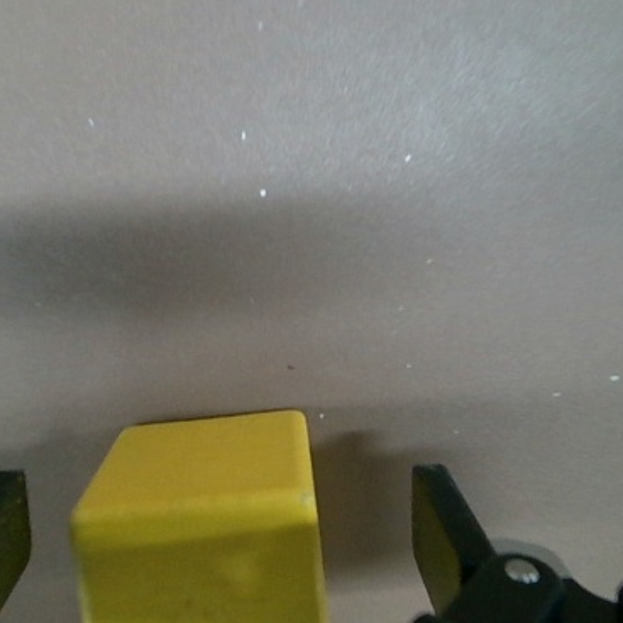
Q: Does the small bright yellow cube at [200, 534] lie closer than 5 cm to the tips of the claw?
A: yes
